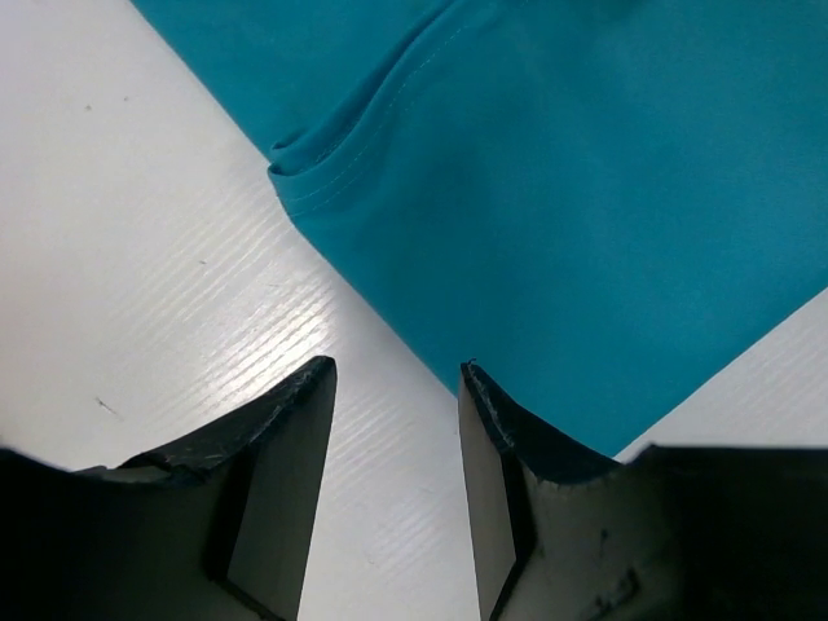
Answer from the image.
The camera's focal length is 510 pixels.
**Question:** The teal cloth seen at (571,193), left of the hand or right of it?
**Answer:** It's right for the teal cloth seen at (571,193).

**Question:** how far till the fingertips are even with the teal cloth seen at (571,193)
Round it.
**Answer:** 4 inches ahead.

